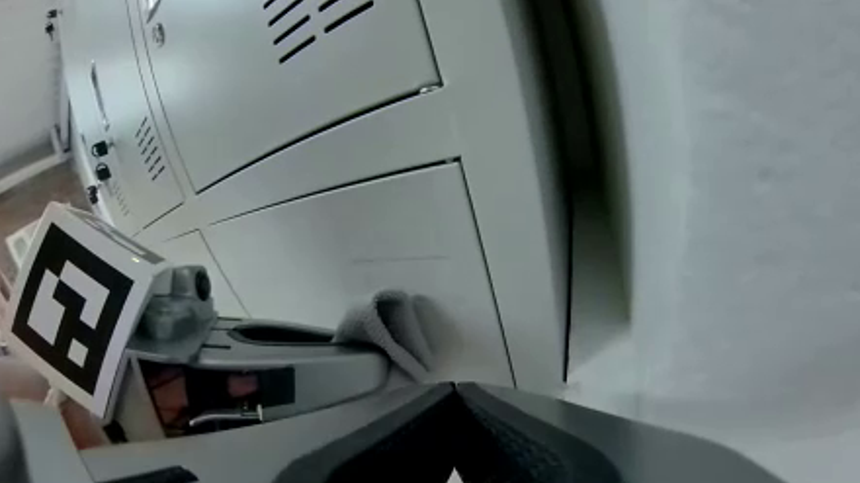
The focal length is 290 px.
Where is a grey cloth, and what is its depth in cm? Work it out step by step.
Location: (386, 323)
Edges: (383, 350), (409, 297)
Apparent span = √((409 - 383)² + (350 - 297)²) = 59 px
Actual span ≈ 3.3 cm
Distance = focal length · actual span / apparent span = 290 · 3.3 / 59 = 16.2 cm
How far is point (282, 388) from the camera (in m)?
0.12
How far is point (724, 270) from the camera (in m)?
0.06
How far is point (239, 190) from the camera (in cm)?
18.5
